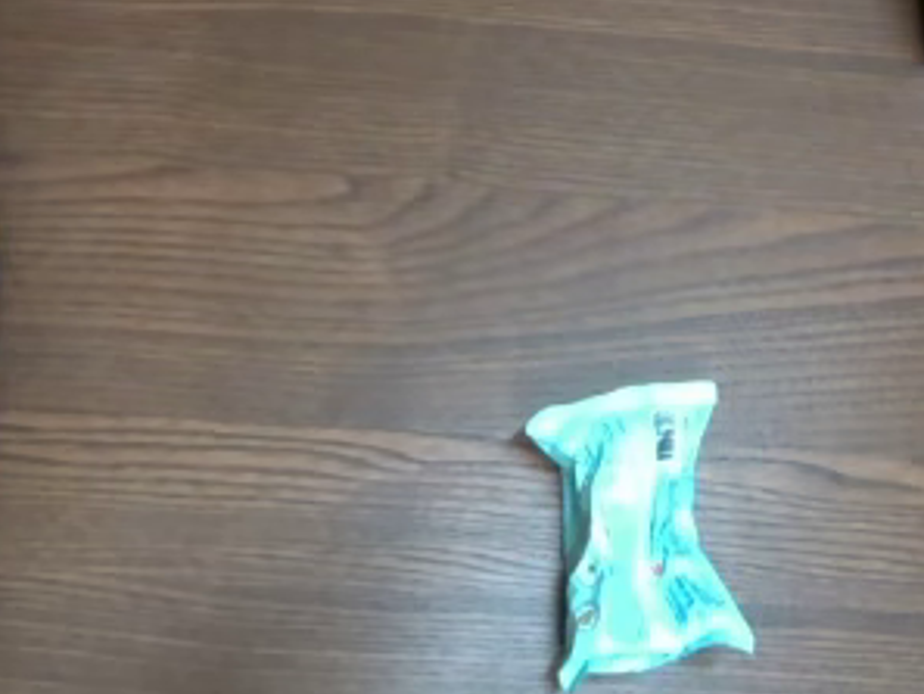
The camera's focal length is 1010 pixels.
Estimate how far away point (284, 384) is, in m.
0.45
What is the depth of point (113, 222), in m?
0.46
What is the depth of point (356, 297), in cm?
46.3
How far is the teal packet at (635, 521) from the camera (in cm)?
43.8
